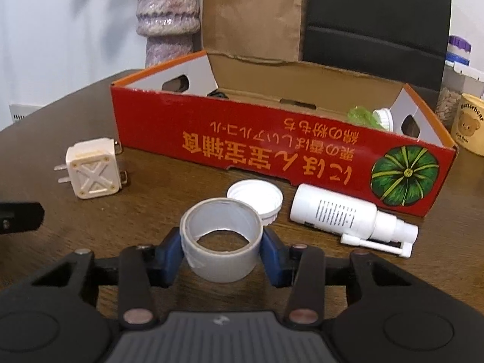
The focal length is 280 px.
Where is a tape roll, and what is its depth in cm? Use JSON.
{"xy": [216, 214], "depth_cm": 15.6}
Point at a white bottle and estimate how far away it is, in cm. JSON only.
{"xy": [355, 219], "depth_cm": 17.5}
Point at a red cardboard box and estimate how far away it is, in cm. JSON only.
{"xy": [279, 123], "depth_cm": 21.6}
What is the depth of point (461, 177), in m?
0.26
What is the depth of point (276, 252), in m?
0.11
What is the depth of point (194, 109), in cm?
24.0
